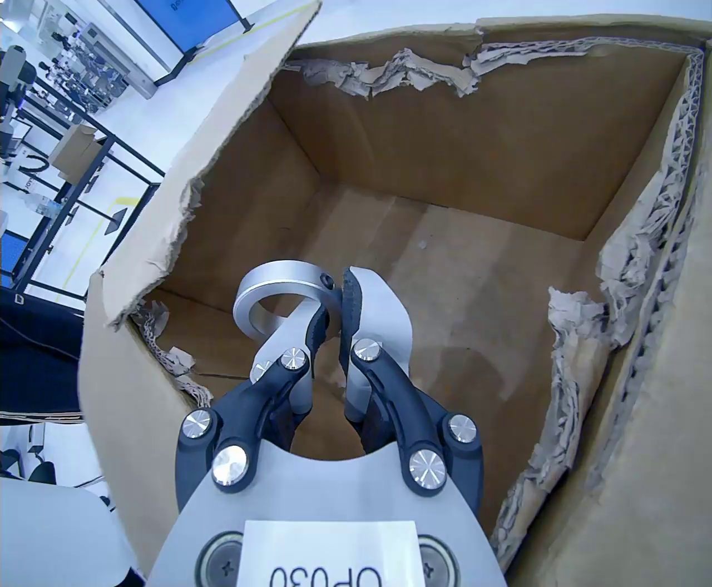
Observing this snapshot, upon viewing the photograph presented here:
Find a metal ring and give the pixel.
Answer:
(283, 271)

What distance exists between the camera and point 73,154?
100.4 cm

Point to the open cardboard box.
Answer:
(445, 155)

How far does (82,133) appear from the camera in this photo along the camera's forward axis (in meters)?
1.016

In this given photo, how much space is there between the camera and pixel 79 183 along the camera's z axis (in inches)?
40.56
